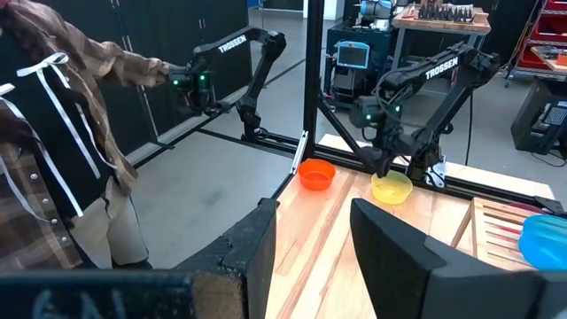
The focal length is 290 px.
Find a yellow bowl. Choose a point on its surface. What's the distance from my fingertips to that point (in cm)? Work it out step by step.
Where the fingertips would meet: at (312, 209), depth: about 10.9 cm
Yellow bowl: at (390, 188), depth: about 83.3 cm
Ahead = object depth - fingertip depth = 83.3 - 10.9 = 72.4 cm
Right of the fingertips: about 29.8 cm
Down from the fingertips: about 6.3 cm
Total distance = sqrt(ahead^2 + right^2 + down^2) = sqrt(72.4^2 + 29.8^2 + 6.3^2) = 78.5 cm
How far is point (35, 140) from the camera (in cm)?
43.8
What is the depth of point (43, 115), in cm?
45.1
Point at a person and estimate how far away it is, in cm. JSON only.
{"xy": [62, 133], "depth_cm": 47.9}
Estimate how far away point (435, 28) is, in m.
2.28
